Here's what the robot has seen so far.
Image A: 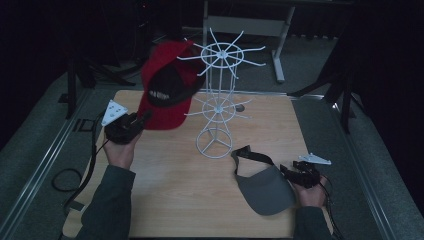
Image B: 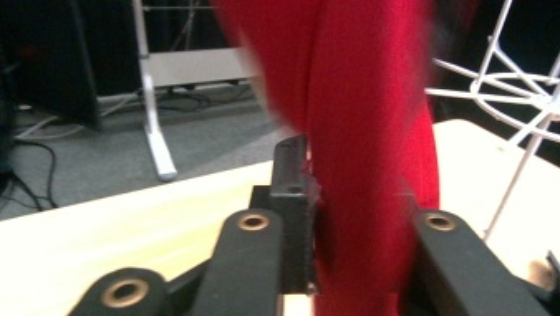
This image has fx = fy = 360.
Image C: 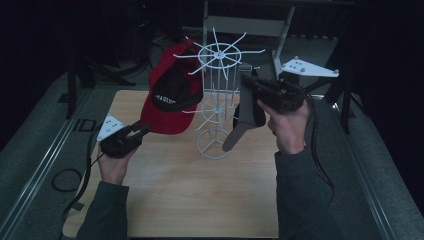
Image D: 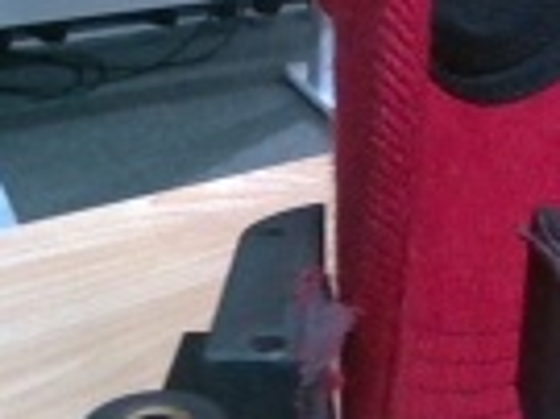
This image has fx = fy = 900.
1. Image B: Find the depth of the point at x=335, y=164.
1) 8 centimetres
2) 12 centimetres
1
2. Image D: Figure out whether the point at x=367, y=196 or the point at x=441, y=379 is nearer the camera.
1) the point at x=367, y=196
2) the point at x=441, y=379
1
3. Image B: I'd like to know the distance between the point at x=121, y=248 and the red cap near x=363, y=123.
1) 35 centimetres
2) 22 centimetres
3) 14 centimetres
1
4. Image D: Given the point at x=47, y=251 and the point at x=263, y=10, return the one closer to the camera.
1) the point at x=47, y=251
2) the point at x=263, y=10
1
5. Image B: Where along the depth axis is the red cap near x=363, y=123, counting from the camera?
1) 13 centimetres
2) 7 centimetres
2
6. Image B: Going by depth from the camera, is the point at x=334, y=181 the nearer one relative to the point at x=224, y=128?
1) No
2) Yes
2
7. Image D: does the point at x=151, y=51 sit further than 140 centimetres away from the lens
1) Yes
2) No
1
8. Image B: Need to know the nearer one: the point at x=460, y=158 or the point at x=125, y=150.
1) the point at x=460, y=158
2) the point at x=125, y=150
1
